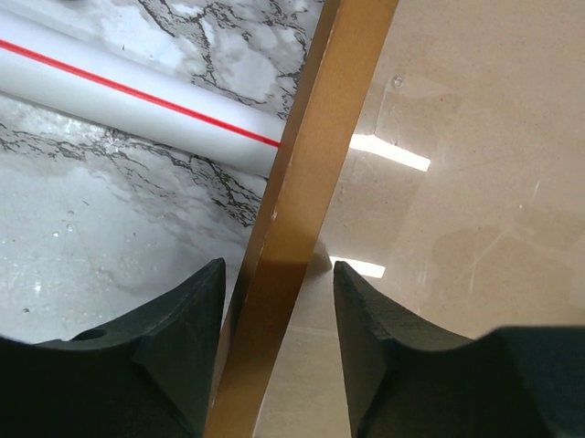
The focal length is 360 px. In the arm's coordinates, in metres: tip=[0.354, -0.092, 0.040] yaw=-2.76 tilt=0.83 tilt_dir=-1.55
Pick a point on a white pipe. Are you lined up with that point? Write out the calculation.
White pipe: pixel (49, 68)
Going straight down, the gripper lands at: (279, 268)
Offset right in the image ≈ -0.077 m
Offset up in the image ≈ 0.072 m
Image right, in the arm's axes = (cos(yaw), sin(yaw)) = (cos(-2.76), sin(-2.76)) = (-0.928, -0.372)
Image up, in the arm's axes = (-sin(yaw), cos(yaw)) = (0.372, -0.928)
Move = offset right × image right + offset up × image up = -0.077 × (-0.928, -0.372) + 0.072 × (0.372, -0.928) = (0.098, -0.038) m
Target = tip + move = (0.354, -0.092) + (0.098, -0.038) = (0.452, -0.130) m
Distance to move = √(0.098² + (-0.038)²) = 0.105 m
Lined up (within 0.02 m)? 0.105 ≥ 0.02, so no
